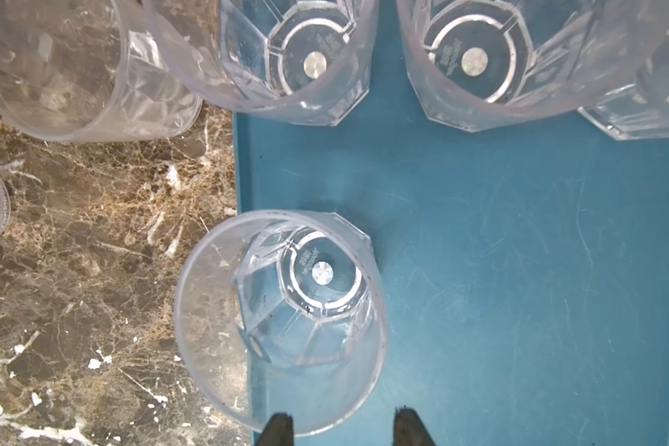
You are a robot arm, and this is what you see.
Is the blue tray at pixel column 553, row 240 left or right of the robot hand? Right
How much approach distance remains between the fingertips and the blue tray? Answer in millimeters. 113 millimeters
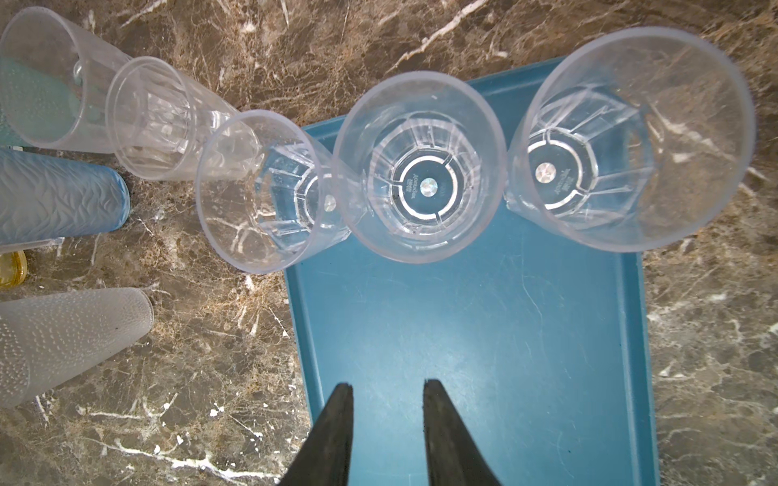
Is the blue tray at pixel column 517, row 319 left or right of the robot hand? Right
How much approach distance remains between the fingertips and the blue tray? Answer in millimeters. 104 millimeters
